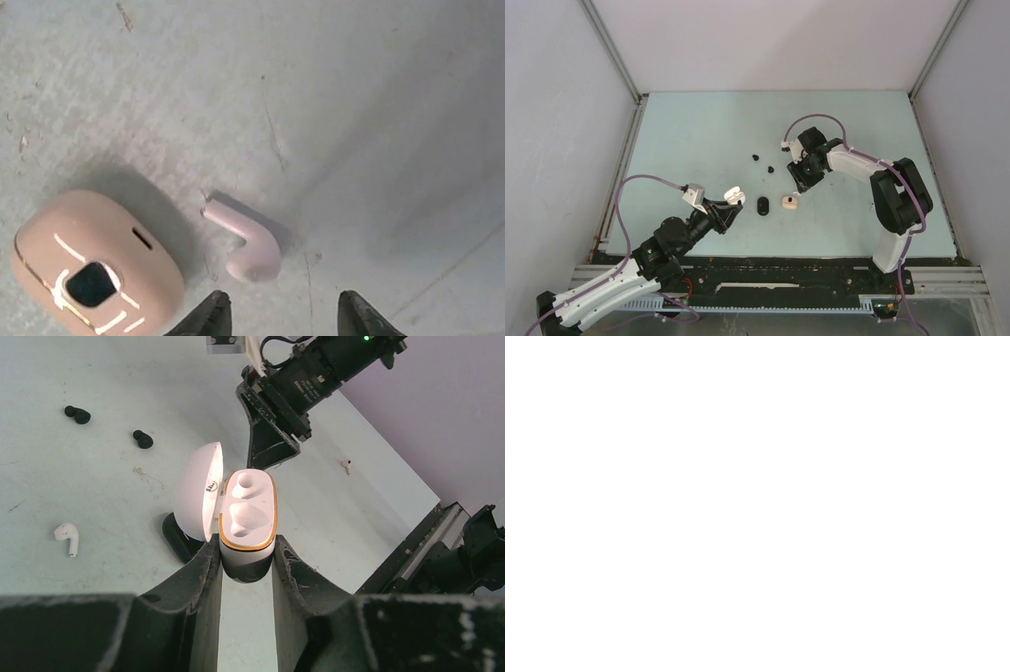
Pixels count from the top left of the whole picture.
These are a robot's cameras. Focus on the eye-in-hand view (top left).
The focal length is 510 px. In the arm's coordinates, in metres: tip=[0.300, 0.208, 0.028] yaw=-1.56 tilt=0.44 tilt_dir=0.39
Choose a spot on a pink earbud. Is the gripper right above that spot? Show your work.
Pink earbud: pixel (262, 254)
Spot straight below the gripper: (293, 266)
Gap right in the image ~ -0.010 m
Gap up in the image ~ 0.004 m
Image right, in the arm's axes = (cos(yaw), sin(yaw)) = (cos(-1.56), sin(-1.56)) = (0.011, -1.000)
Image up, in the arm's axes = (-sin(yaw), cos(yaw)) = (1.000, 0.011)
Move = gap right * image right + gap up * image up = -0.010 * (0.011, -1.000) + 0.004 * (1.000, 0.011) = (0.004, 0.010) m
New position = tip + move = (0.300, 0.208) + (0.004, 0.010) = (0.304, 0.218) m
Distance to move = sqrt(0.004**2 + 0.010**2) = 0.011 m
Lined up (within 0.02 m)? 0.011 < 0.02, so yes
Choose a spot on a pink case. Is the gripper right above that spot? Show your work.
Pink case: pixel (96, 284)
Spot straight below the gripper: (293, 266)
Gap right in the image ~ -0.056 m
Gap up in the image ~ 0.004 m
Image right, in the arm's axes = (cos(yaw), sin(yaw)) = (cos(-1.56), sin(-1.56)) = (0.011, -1.000)
Image up, in the arm's axes = (-sin(yaw), cos(yaw)) = (1.000, 0.011)
Move = gap right * image right + gap up * image up = -0.056 * (0.011, -1.000) + 0.004 * (1.000, 0.011) = (0.003, 0.056) m
New position = tip + move = (0.300, 0.208) + (0.003, 0.056) = (0.303, 0.264) m
Distance to move = sqrt(0.003**2 + 0.056**2) = 0.056 m
Lined up (within 0.02 m)? 0.056 >= 0.02, so no
